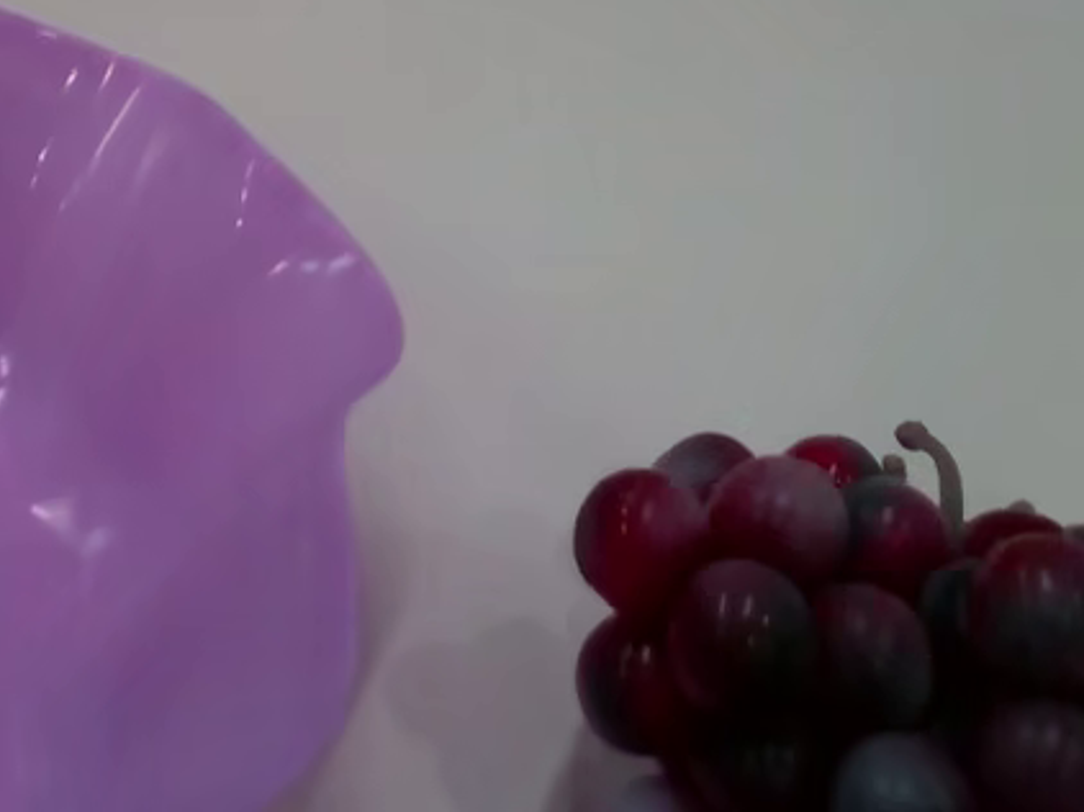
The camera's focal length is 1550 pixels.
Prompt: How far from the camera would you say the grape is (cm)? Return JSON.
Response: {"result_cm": 19.9}

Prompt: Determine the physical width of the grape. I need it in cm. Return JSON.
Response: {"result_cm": 1.4}

